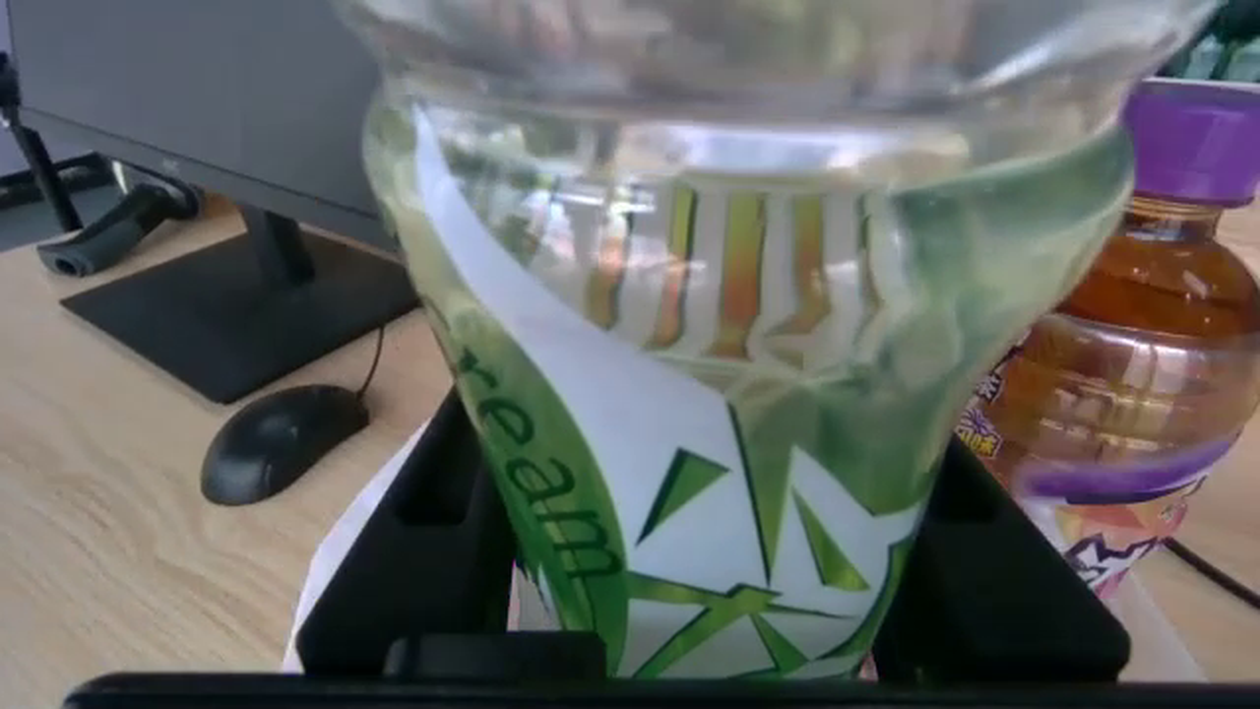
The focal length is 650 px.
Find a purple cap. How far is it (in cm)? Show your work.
Location: (1192, 121)
Endpoints: (1188, 199), (1196, 85)
Apparent size = √((1196 - 1188)² + (199 - 85)²) = 114 px
Real size ≈ 2.2 cm
Depth = focal length · real size / apparent size = 650 · 2.2 / 114 = 12.5 cm
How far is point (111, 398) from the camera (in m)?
0.398
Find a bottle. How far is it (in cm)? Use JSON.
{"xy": [1109, 412], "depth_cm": 12.9}
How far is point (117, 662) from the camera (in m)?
0.253
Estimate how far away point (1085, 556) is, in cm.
14.4
